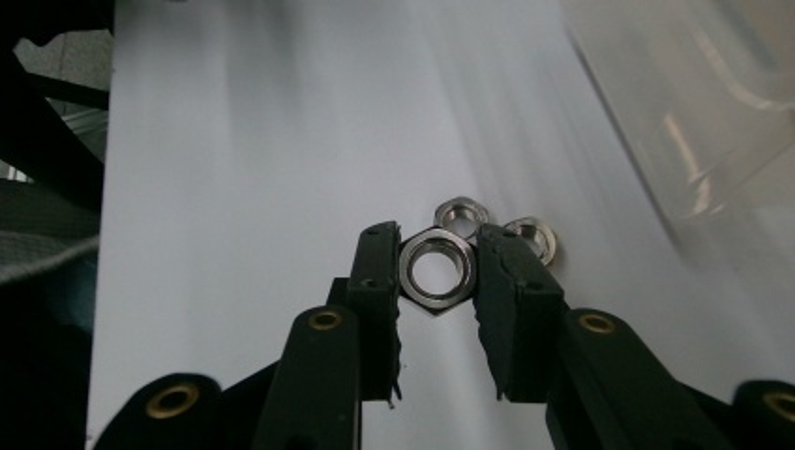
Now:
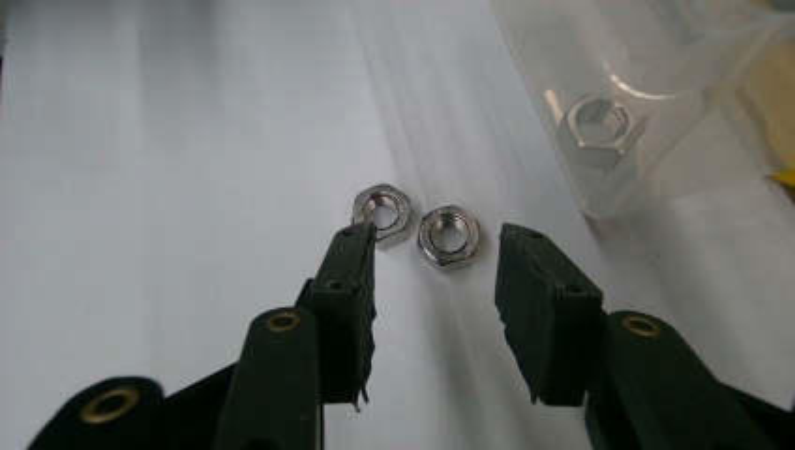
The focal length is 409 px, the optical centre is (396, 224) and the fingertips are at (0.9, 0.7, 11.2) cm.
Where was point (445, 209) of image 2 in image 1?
[523, 220]
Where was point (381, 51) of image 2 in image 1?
[456, 72]
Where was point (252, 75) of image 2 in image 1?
[330, 97]
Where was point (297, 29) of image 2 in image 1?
[373, 52]
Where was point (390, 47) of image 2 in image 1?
[465, 68]
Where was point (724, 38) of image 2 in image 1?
out of view
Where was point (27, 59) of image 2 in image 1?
[132, 87]
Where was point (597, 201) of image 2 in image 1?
[676, 212]
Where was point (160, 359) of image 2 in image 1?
[218, 357]
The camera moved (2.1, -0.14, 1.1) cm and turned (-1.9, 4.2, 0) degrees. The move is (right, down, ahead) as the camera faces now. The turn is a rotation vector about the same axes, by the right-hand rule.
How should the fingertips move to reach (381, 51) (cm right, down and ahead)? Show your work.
Same point in image 1: (456, 72)
Lens distortion: small
Without the rotation = (456, 72) rotated by (1.9, -4.2, 0) degrees = (426, 58)
Parallax in x = 426 - 381 = 45 px
Pixels from centre = 426 - 396 = 30 px
Depth = (focal length * move right - pixels from centre * move ahead) / parallax = (409 * 2.1 - 30 * 1.1) / 45 = (858.9 - 33) / 45 = 825.9 / 45 = 18.4 cm
Right of the camera = (x - centre x) * depth / focal length = (381 - 396) * 18.4 / 409 = -0.7 cm
Down from the camera = (y - centre y) * depth / focal length = (51 - 224) * 18.4 / 409 = -7.8 cm
Offset = (right, down, depth) - fingertips = (-0.7, -7.8, 18.4) - (0.9, 0.7, 11.2) = (-1.6, -8.5, 7.2) cm
Between the fingers? no
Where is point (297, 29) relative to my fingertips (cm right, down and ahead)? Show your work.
Same point in image 1: (373, 52)
Lens distortion: small
Without the rotation = (373, 52) rotated by (1.9, -4.2, 0) degrees = (342, 35)
Parallax in x = 342 - 297 = 45 px
Pixels from centre = 342 - 396 = -54 px
Depth = (focal length * move right - pixels from centre * move ahead) / parallax = (409 * 2.1 - (-54) * 1.1) / 45 = (858.9 - (-59.4)) / 45 = 918.3 / 45 = 20.4 cm
Right of the camera = (x - centre x) * depth / focal length = (297 - 396) * 20.4 / 409 = -4.9 cm
Down from the camera = (y - centre y) * depth / focal length = (29 - 224) * 20.4 / 409 = -9.7 cm
Offset = (right, down, depth) - fingertips = (-4.9, -9.7, 20.4) - (0.9, 0.7, 11.2) = (-5.8, -10.4, 9.2) cm
Between the fingers? no
